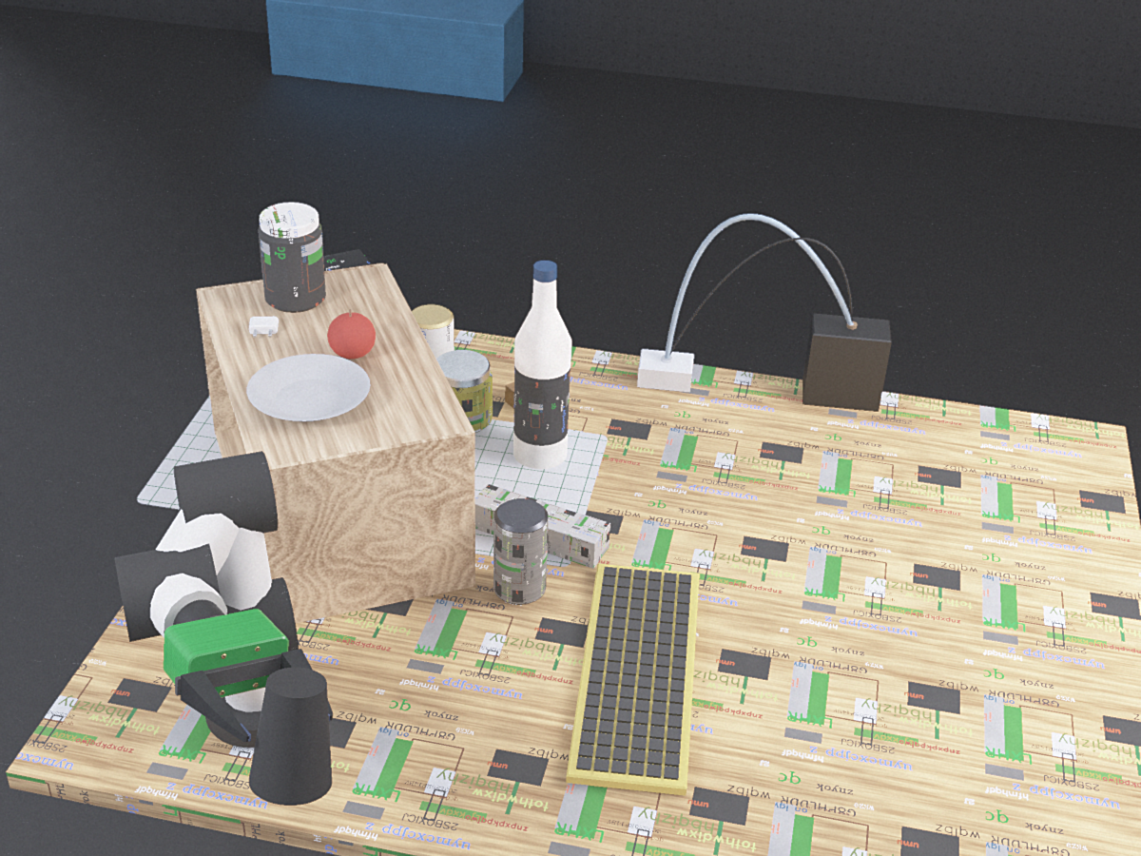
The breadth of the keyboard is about 0.13 m.
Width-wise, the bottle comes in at 0.07 m.
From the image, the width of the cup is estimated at 0.06 m.
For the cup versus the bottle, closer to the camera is the cup.
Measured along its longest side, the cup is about 0.12 m.
